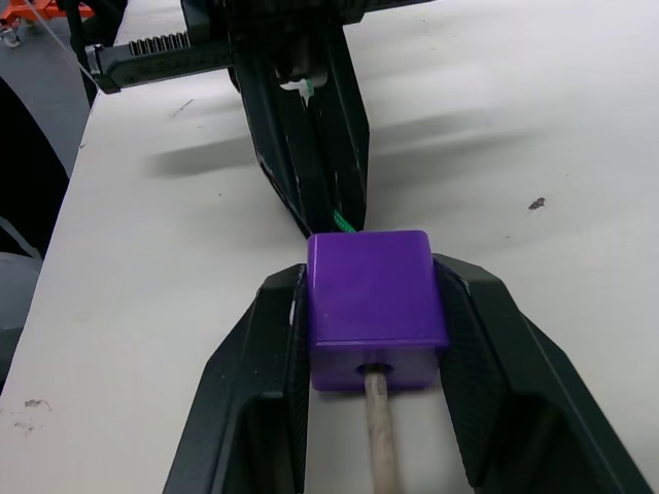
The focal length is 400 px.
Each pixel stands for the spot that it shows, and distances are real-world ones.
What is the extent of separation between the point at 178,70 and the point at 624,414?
0.149 metres

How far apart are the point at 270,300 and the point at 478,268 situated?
45 millimetres

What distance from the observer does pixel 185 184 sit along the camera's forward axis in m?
0.147

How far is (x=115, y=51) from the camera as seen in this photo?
0.394 feet

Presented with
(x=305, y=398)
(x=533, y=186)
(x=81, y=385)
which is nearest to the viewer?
(x=305, y=398)

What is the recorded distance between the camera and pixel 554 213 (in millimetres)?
127

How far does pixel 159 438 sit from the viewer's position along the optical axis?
9.4 centimetres

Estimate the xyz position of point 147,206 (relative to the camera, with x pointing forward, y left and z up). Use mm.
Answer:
(141, 64, 13)

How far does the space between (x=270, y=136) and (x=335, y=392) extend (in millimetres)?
65

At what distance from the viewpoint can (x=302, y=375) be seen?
72mm

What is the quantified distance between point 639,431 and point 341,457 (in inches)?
2.54

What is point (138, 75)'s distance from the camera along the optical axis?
0.124 m

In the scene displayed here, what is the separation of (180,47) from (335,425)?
11.2 centimetres

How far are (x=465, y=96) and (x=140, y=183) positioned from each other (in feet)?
0.439

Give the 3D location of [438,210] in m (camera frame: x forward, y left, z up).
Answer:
(0.130, -0.034, 0.010)

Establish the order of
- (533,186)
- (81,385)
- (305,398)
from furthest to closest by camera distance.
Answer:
(533,186) > (81,385) > (305,398)

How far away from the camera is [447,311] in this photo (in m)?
0.083

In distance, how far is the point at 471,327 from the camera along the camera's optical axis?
71mm

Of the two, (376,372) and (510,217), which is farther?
(510,217)

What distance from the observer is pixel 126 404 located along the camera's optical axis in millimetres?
99

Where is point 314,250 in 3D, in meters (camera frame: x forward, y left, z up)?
(0.092, 0.004, -0.002)

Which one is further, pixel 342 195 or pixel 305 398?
pixel 342 195

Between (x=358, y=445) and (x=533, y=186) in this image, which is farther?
(x=533, y=186)
